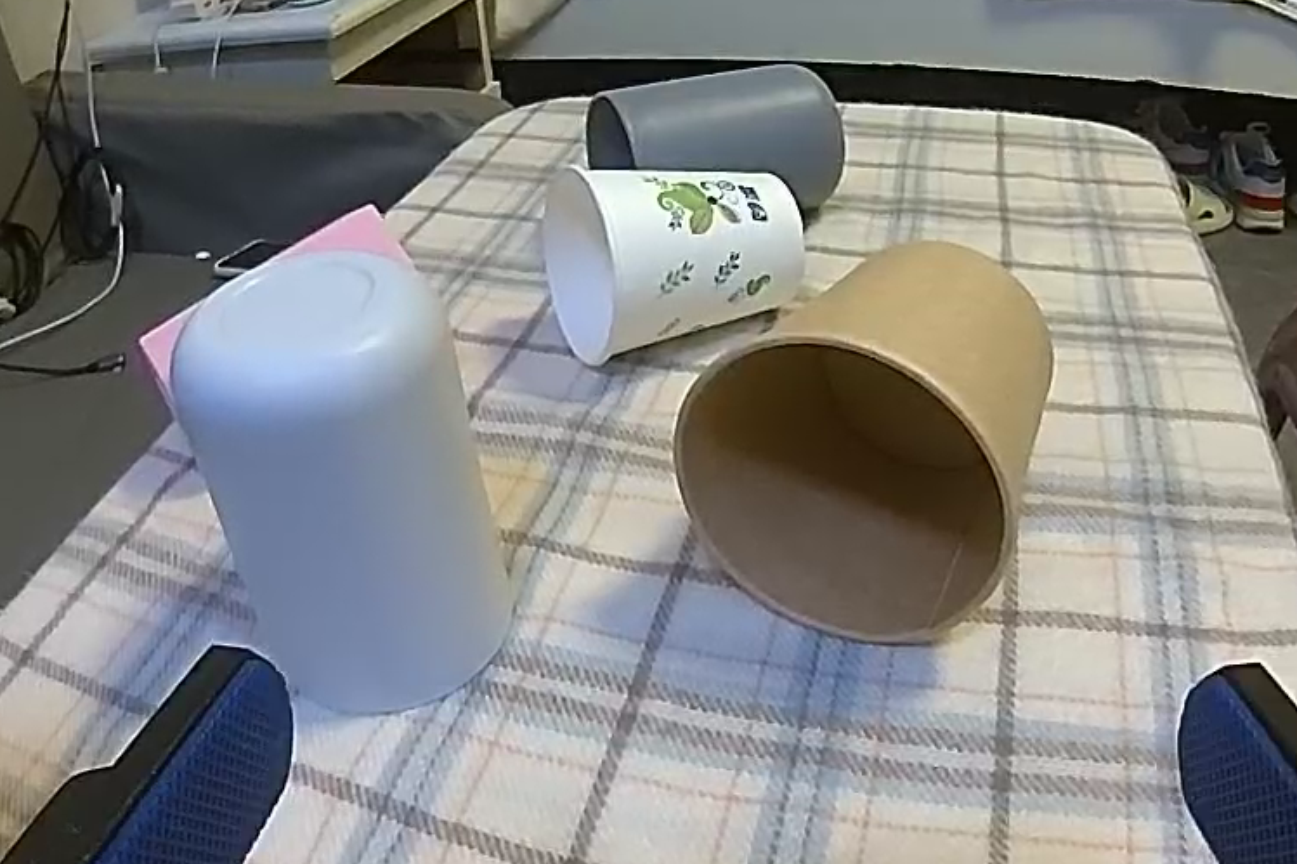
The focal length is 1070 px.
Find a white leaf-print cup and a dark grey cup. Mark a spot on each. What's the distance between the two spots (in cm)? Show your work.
White leaf-print cup: pixel (682, 264), depth ≈ 36.7 cm
Dark grey cup: pixel (716, 134), depth ≈ 44.3 cm
Offset across the image ≈ 6.2 cm
Depth offset = 44.3 - 36.7 = 7.6 cm
Distance = √(offset across the image² + depth offset²) = √(6.2² + 7.6²) = 9.8 cm
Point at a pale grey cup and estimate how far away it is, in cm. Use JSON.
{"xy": [344, 481], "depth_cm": 22.2}
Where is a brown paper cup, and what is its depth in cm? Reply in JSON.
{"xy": [864, 446], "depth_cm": 33.2}
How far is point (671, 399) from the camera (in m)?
0.37
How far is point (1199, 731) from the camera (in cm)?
10.0
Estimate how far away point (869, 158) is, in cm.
55.3
